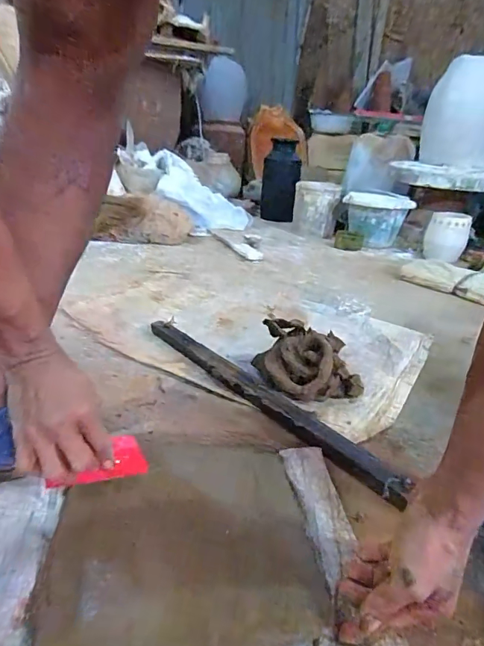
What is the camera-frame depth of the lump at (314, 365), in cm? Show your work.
Opposite edges: (259, 375), (359, 376)
Real size across the view ≈ 16.4 cm
Apparent size = √((359 - 259)² + (376 - 375)²) = 100 px
Focal length ≈ 410 px
Depth = focal length × real size / apparent size = 410 × 16.4 / 100 = 67.2 cm
